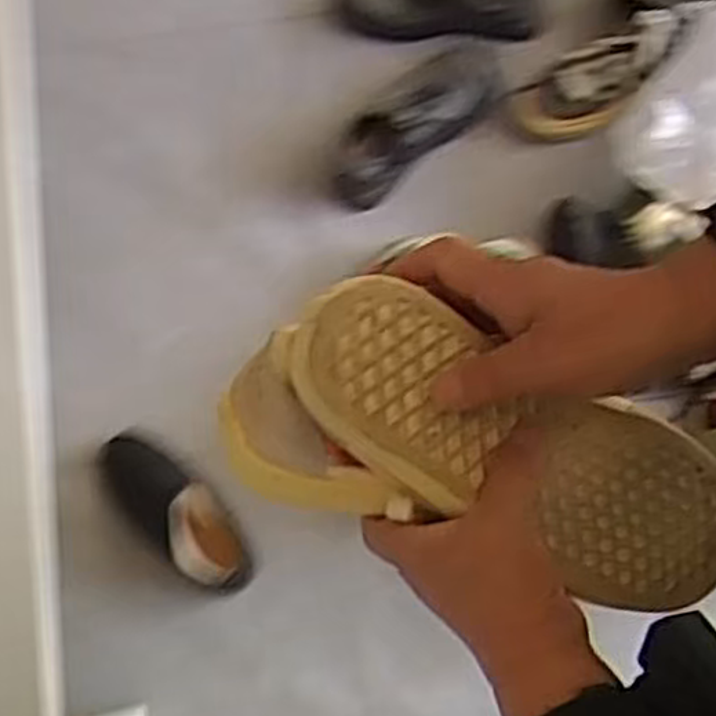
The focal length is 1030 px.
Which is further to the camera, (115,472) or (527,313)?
(115,472)

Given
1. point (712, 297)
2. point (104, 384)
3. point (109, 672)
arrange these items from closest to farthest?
point (712, 297) → point (109, 672) → point (104, 384)

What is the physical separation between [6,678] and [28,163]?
2.242 feet

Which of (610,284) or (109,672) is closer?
(610,284)

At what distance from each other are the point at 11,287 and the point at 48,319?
0.200ft

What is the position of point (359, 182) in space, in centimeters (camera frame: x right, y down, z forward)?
(0.2, -21.7, 130.8)

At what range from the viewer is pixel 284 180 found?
1.424 meters

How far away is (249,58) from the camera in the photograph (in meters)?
1.421

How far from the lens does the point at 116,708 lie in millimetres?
1194

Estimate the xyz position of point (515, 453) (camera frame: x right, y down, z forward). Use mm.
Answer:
(70, 42, 454)

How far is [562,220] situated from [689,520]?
81.2cm

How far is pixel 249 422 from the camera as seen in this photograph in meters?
0.481

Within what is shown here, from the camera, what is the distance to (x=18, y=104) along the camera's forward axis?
1397 mm

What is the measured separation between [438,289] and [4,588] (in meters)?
1.102

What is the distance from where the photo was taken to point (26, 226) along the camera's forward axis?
137.7cm

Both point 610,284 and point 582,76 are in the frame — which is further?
point 582,76

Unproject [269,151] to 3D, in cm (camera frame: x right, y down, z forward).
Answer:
(-11.8, -27.7, 142.3)

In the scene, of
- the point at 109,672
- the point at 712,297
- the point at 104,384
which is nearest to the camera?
the point at 712,297

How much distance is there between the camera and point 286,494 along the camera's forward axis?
0.494 m

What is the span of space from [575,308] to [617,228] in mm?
852

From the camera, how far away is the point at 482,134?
4.404 feet

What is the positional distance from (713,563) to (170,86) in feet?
3.649

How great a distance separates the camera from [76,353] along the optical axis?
137.0cm
